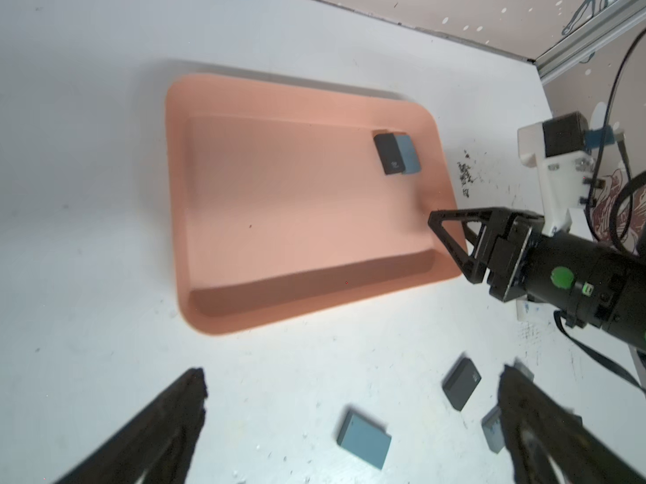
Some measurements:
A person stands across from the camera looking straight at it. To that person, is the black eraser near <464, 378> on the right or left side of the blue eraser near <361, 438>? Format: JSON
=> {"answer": "left"}
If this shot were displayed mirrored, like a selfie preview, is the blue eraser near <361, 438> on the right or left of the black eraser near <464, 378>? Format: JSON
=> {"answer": "right"}
